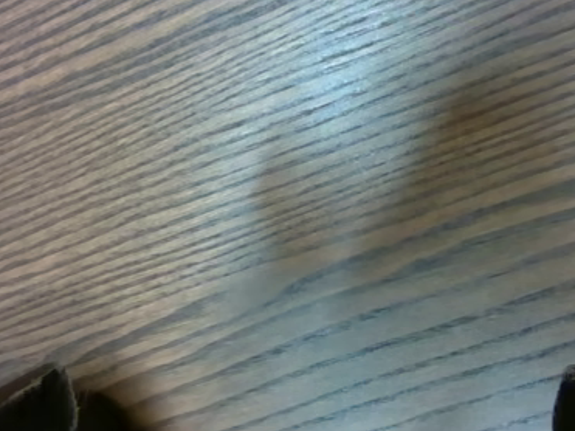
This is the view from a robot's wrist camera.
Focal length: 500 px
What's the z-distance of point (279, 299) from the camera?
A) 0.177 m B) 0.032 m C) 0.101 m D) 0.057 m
A)
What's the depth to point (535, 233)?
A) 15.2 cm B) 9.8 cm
A)
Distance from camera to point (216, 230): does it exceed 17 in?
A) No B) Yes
A)
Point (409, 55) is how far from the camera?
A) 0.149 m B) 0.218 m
A)
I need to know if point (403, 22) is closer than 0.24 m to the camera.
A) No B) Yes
B)
